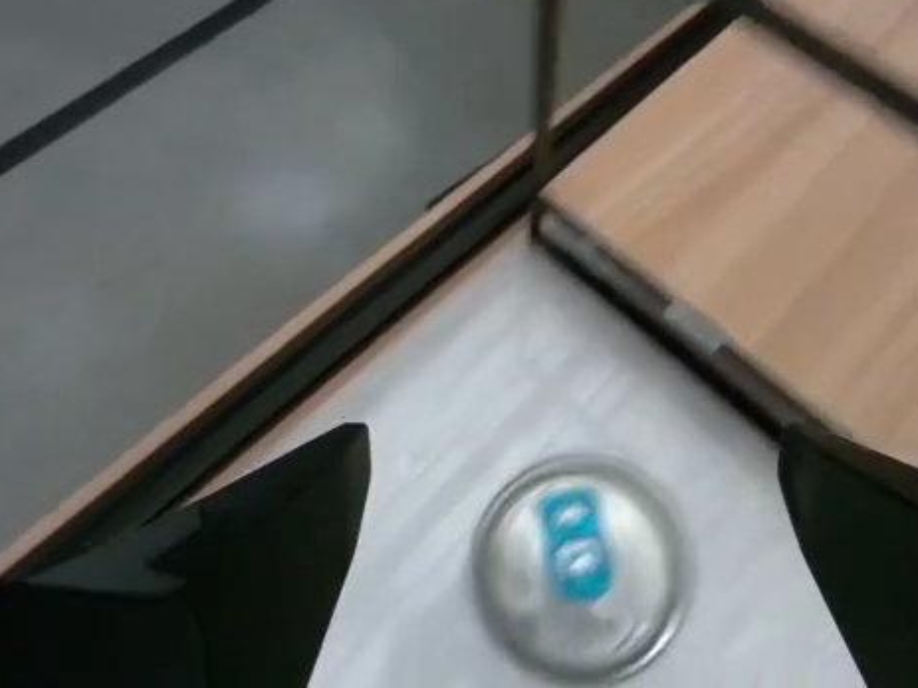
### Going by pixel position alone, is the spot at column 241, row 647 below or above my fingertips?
Below

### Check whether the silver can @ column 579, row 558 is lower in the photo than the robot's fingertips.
Yes

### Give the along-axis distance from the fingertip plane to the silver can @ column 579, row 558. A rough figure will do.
12cm

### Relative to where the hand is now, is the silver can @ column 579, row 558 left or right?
Right

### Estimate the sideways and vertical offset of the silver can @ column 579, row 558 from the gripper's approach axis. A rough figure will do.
Right: 2cm, down: 12cm

